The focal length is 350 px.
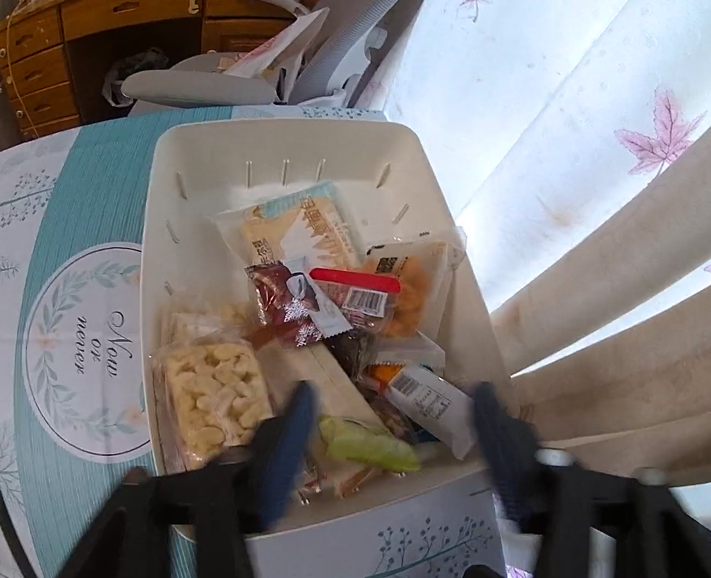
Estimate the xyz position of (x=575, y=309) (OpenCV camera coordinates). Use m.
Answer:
(0.131, 0.012, 0.179)

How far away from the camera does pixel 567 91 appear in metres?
0.174

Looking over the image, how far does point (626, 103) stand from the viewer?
0.435 ft

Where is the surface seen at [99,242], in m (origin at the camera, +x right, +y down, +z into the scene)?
(-0.268, -0.051, 0.288)

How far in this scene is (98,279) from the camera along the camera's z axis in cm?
27.3

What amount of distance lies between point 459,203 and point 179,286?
27.8cm

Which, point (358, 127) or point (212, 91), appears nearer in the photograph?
point (358, 127)

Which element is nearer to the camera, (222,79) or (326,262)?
(326,262)

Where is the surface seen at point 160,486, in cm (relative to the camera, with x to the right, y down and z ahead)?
(-5.3, 5.0, 7.0)

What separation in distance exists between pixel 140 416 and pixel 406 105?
17.75 inches

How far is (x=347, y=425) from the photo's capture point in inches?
8.58

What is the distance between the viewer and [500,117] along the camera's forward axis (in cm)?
25.4

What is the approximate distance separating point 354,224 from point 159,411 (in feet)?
0.869

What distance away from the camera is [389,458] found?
21.2 cm

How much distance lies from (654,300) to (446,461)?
0.625 feet

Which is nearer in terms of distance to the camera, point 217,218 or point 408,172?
point 217,218

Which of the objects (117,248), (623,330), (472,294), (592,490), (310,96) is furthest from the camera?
(310,96)

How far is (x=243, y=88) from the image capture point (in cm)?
41.7

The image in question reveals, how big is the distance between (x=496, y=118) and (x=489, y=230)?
0.102 metres

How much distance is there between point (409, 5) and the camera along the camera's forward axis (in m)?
0.410

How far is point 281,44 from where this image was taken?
496mm

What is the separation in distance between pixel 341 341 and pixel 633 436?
21.1 centimetres

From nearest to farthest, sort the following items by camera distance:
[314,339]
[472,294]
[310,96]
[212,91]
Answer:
[314,339] < [472,294] < [212,91] < [310,96]
